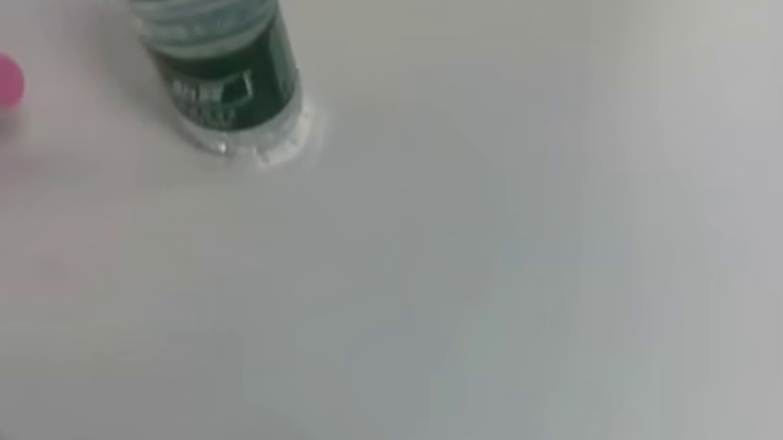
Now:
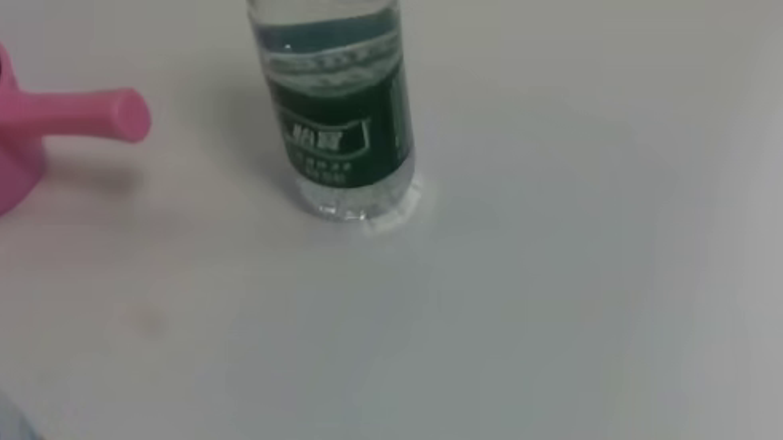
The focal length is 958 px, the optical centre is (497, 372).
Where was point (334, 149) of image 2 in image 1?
[217, 100]
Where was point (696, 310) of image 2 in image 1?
[582, 242]
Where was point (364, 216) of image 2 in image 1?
[256, 149]
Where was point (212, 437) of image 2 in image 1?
[133, 401]
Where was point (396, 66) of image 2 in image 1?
[272, 16]
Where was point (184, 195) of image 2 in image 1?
[66, 136]
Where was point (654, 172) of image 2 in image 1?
[541, 91]
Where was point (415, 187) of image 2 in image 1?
[305, 115]
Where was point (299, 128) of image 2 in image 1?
[178, 83]
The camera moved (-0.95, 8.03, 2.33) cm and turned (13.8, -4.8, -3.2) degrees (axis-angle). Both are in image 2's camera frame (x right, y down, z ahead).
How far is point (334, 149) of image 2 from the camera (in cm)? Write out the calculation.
In image 1: (217, 100)
Lens distortion: small
With the camera's turn undone = (217, 100) rotated by (-13.8, 4.8, 3.2) degrees = (320, 329)
Parallax in y = 329 − 149 = 180 px
Pixels from centre = 329 − 372 = -43 px
Depth = (focal length × move down − pixels from centre × move ahead) / parallax = (958 × 8.03 − (-43) × 2.33) / 180 = (7692.74 − (-100.19)) / 180 = 7792.93 / 180 = 43.3 cm
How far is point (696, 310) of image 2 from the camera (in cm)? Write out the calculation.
In image 1: (582, 242)
Lens distortion: small
With the camera's turn undone = (582, 242) rotated by (-13.8, 4.8, 3.2) degrees = (664, 481)
Parallax in y = 481 − 310 = 171 px
Pixels from centre = 481 − 372 = 109 px
Depth = (focal length × move down − pixels from centre × move ahead) / parallax = (958 × 8.03 − 109 × 2.33) / 171 = (7692.74 − 253.97) / 171 = 7438.77 / 171 = 43.5 cm
